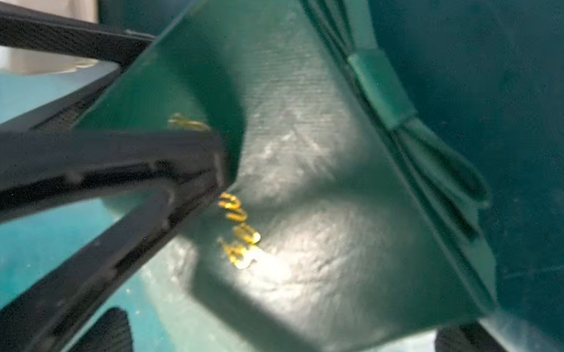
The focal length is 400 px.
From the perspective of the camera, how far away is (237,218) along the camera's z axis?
0.101 meters

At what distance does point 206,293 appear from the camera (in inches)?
4.51

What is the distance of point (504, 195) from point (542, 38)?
3.6 centimetres

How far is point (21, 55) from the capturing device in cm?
12.6

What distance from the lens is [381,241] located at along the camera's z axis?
87 millimetres

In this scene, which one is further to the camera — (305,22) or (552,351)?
(552,351)

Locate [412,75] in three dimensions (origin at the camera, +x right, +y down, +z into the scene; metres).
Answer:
(0.035, -0.025, 0.106)

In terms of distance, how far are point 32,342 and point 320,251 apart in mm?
59

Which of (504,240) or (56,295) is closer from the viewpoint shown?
(56,295)

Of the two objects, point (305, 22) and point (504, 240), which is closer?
point (305, 22)

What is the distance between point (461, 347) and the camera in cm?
9.4

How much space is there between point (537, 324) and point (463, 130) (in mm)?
49

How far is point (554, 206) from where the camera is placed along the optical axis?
0.327 feet

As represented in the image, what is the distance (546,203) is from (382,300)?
0.154 feet

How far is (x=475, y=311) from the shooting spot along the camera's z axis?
0.085 m

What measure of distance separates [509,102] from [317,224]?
5.5 cm

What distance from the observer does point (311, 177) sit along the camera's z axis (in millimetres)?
89

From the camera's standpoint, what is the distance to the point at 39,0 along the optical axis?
5.03 inches

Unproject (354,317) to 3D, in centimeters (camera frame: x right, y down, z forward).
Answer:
(1.6, 2.9, 9.6)

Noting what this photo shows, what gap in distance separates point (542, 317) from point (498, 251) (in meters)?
0.018

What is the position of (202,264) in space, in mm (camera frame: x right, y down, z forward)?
(-22, 21, 112)
